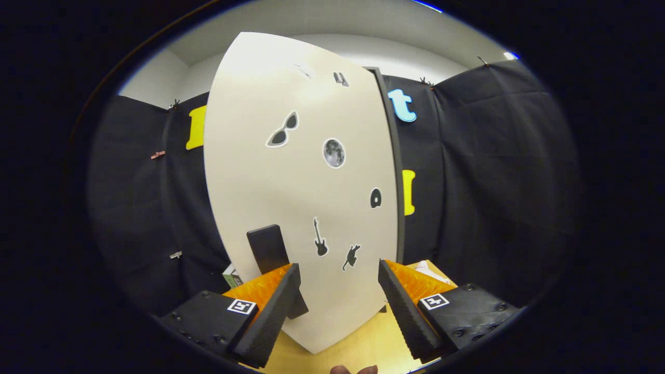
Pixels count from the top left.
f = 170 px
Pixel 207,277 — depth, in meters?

Around 0.742 meters.

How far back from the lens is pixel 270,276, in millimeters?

Around 114 millimeters.

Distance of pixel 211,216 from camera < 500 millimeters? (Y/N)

N.

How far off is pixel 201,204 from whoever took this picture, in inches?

Around 29.2 inches.

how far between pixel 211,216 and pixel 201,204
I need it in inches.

Around 4.0 inches.

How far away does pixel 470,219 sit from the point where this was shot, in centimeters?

Around 83.6 centimeters.

